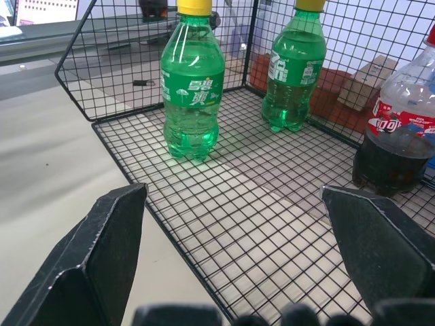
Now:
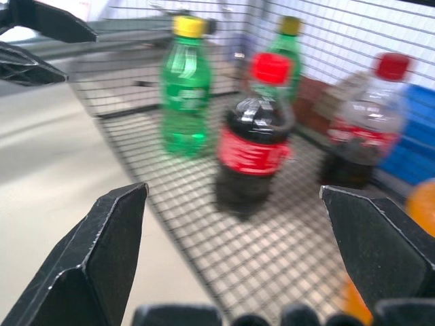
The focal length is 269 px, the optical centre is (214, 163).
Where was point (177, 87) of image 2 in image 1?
[184, 77]
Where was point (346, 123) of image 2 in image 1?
[392, 110]
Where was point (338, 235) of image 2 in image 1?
on the gripper
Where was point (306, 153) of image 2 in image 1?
[332, 150]
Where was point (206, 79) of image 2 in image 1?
[218, 66]
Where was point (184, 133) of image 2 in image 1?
[193, 133]
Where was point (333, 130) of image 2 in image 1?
[375, 118]
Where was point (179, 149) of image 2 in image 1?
[188, 153]
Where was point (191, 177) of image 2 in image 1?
[204, 185]
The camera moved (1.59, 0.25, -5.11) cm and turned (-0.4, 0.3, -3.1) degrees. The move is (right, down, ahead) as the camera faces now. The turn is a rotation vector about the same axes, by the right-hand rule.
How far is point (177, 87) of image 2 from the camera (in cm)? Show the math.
Match in image 1: (184, 77)
Lens distortion: small
Without the rotation = (184, 77) rotated by (0.4, -0.3, 3.1) degrees = (187, 73)
Disparity in y = 73 - 87 = -14 px
Pixels from centre = 73 - 163 = -90 px
Depth = (focal length * move down - pixels from centre * move ahead) / disparity = (269 * 0.25 - (-90) * (-5.11)) / (-14) = (67.25 - 459.9) / (-14) = -392.65 / (-14) = 28.0 cm
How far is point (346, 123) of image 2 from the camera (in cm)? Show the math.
Match in image 1: (392, 110)
Lens distortion: small
Without the rotation = (392, 110) rotated by (0.4, -0.3, 3.1) degrees = (393, 118)
Disparity in x = 393 - 346 = 47 px
Pixels from centre = 393 - 214 = 179 px
Depth = (focal length * move right - pixels from centre * move ahead) / disparity = (269 * 1.59 - 179 * (-5.11)) / 47 = (427.71 - (-914.69)) / 47 = 1342.4 / 47 = 28.6 cm
